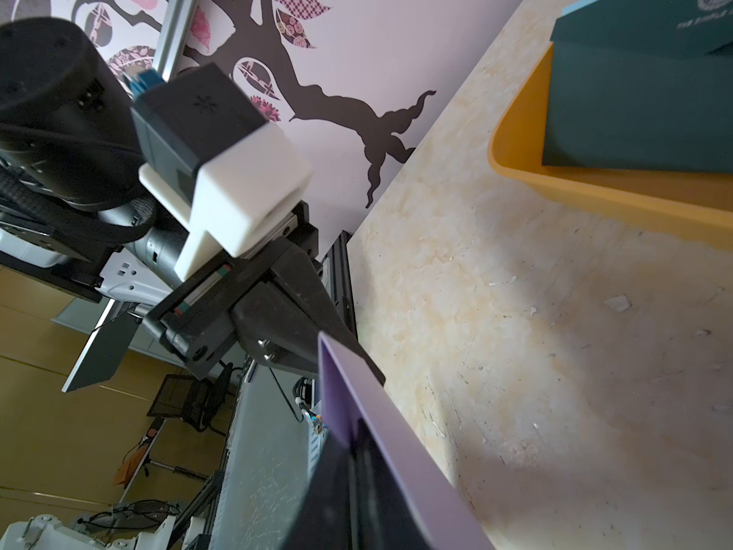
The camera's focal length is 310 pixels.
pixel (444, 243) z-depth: 0.388 meters
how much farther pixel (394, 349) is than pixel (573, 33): 0.139 meters
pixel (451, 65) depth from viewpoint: 0.567 meters
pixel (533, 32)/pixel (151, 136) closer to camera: pixel (151, 136)
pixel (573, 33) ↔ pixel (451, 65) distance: 0.375 meters
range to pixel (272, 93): 0.557 meters
